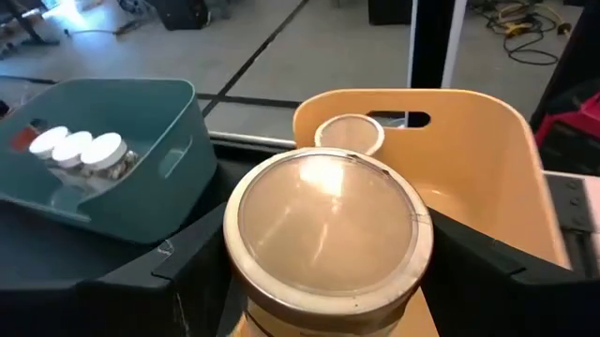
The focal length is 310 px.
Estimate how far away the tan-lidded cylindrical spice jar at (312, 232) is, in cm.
8.3
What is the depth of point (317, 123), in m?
0.310
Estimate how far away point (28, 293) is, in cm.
3.4
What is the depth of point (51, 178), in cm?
45.3
